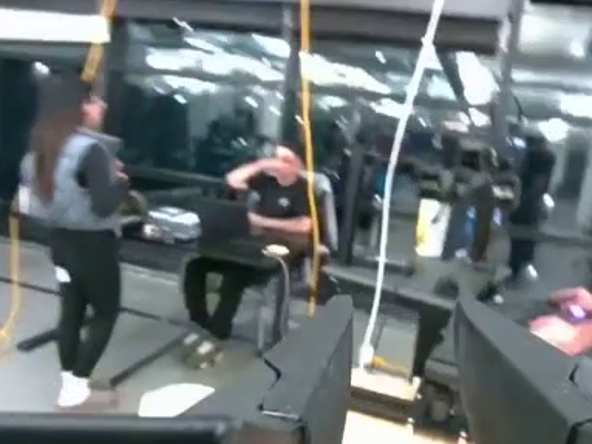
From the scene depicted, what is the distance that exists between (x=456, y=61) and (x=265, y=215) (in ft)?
6.08

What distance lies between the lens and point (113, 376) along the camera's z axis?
246.3cm

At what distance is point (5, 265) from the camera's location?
4149 millimetres

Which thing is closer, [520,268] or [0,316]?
[0,316]

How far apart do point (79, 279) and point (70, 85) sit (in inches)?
30.16

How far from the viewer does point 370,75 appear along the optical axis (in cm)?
367.5

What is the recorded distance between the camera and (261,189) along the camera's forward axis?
9.977ft

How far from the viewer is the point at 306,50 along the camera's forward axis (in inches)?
147.90

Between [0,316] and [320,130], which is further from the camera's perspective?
[320,130]

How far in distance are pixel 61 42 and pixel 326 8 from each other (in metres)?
2.20

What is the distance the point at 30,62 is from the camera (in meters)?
4.38

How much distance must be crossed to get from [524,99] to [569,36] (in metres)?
0.52

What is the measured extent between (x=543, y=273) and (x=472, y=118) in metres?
1.26

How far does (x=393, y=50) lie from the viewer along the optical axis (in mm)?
3607

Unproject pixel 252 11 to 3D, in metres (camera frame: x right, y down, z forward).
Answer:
(-0.309, -1.561, 3.800)

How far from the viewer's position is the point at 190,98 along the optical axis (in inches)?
161.21

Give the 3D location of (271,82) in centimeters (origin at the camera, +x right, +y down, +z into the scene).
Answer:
(-17.7, -106.5, 390.2)

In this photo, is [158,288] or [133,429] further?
[158,288]

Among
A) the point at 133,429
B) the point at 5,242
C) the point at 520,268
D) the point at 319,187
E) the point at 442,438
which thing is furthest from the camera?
the point at 5,242

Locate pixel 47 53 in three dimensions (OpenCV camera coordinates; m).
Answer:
(-2.002, -1.369, 4.332)

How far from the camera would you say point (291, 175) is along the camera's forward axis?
3.10 m

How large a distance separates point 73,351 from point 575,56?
140.38 inches

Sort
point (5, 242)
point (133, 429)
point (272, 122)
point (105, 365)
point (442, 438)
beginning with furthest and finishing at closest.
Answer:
point (5, 242) > point (272, 122) > point (105, 365) > point (442, 438) > point (133, 429)
